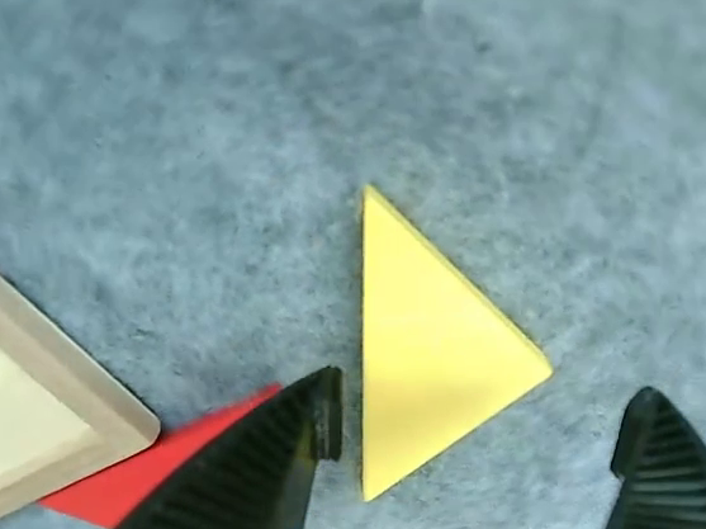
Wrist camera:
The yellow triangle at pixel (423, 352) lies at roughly 144 mm from the camera.
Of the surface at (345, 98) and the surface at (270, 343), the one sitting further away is the surface at (270, 343).
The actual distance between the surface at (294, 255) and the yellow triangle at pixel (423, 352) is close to 41 mm.
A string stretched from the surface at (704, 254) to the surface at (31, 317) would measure 168 mm.
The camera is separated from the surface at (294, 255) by 143 mm.
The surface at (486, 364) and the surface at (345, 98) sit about 74 mm from each other.
